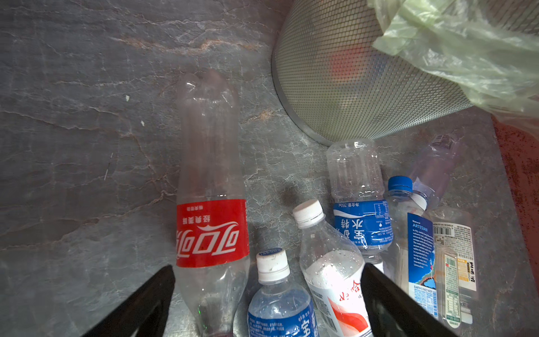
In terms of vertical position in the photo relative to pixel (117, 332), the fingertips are further up.
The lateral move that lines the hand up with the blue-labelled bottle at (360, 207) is 4.3 inches right.
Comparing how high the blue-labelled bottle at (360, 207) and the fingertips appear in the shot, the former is higher.
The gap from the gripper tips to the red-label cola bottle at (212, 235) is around 2.6 inches.
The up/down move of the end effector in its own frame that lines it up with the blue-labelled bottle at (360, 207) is 2.0 inches down.
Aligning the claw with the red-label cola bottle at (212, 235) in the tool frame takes 1.6 inches left and 0.8 inches down.
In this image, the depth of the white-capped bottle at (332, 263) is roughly 7.4 inches.
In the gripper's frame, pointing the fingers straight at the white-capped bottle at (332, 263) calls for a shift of 2.6 inches right and 3.0 inches down.
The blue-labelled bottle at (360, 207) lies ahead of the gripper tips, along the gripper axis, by 4.5 inches.
